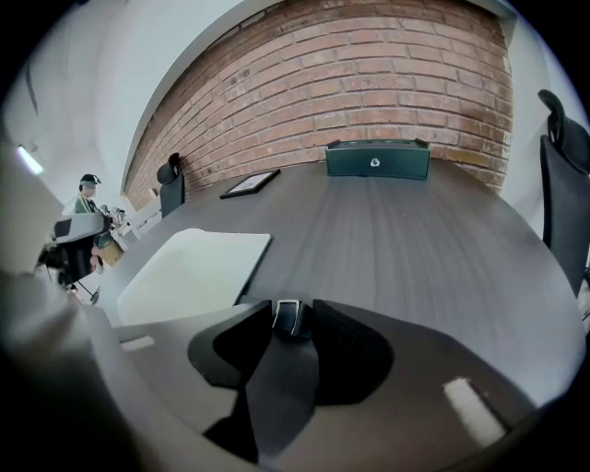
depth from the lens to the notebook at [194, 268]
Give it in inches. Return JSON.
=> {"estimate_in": 7.0}
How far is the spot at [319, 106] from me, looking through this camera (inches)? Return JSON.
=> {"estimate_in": 15.2}
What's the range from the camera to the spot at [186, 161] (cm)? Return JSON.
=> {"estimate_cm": 76.0}
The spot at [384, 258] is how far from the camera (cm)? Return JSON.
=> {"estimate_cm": 12.8}
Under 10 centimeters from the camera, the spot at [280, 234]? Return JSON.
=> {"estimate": false}
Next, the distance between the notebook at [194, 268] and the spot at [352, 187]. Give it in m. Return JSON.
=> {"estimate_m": 0.323}
